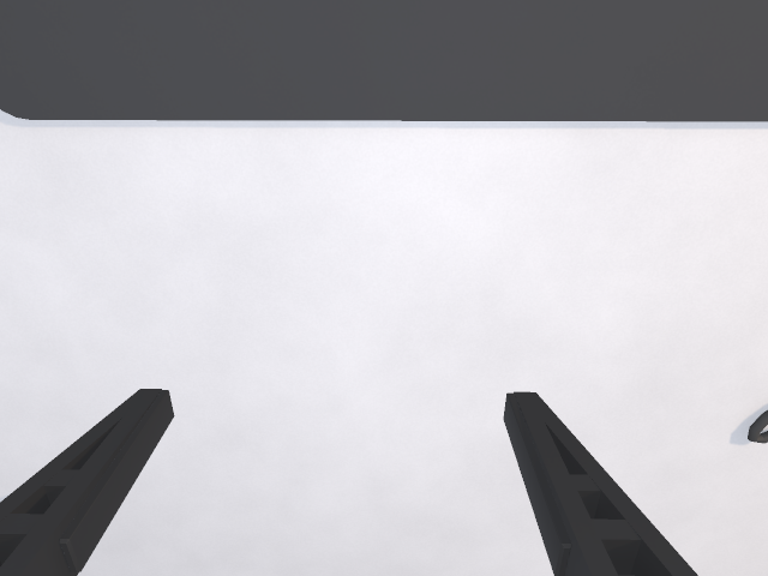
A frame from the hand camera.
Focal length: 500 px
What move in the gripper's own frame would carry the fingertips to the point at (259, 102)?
Left by 2 centimeters, up by 6 centimeters, forward by 6 centimeters.
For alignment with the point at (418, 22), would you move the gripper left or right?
Right.
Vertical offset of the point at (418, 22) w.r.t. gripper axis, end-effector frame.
Up by 8 centimeters.
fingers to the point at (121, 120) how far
10 centimeters.
